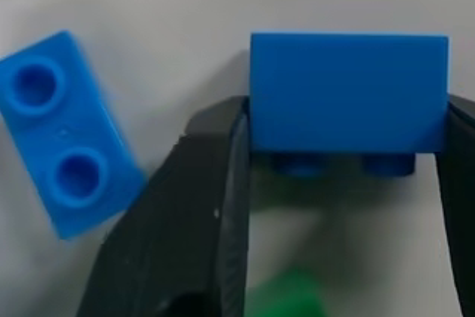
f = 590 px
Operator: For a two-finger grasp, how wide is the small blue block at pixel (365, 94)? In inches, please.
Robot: 0.8 inches
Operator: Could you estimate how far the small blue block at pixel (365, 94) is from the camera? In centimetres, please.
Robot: 9.6 centimetres
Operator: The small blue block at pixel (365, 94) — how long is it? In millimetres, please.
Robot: 32 millimetres
